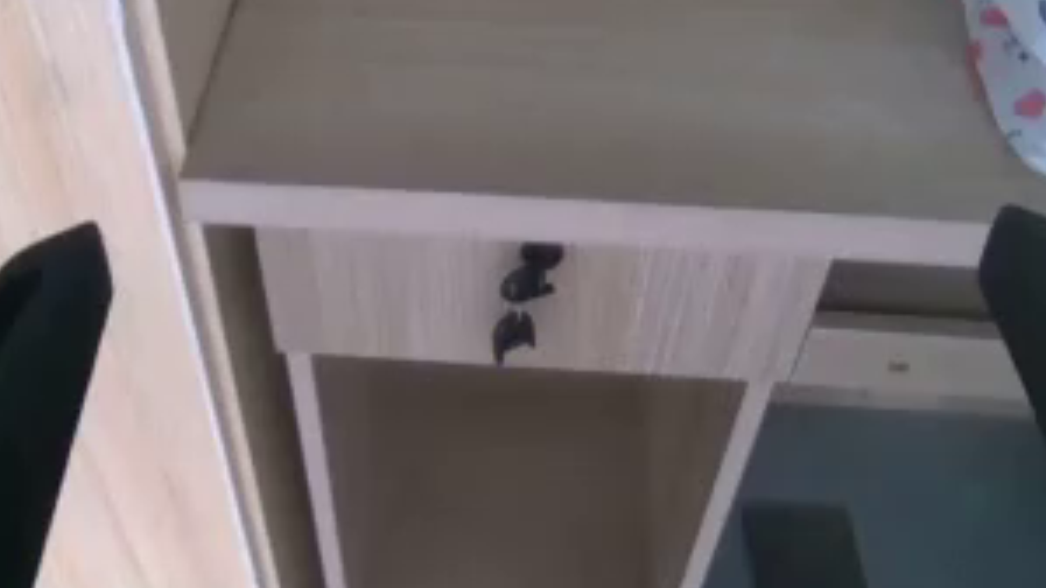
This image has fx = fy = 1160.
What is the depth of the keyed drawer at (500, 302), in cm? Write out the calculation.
Physical span ≈ 28.1 cm
Opposite edges: (267, 288), (809, 321)
Span in pixels = √((809 - 267)² + (321 - 288)²) = 543 px
Distance from the camera = focal length · physical span / span in pixels = 1160 · 28.1 / 543 = 60.0 cm
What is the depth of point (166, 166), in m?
0.530
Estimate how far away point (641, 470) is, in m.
1.043
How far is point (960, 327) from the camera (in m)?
0.604
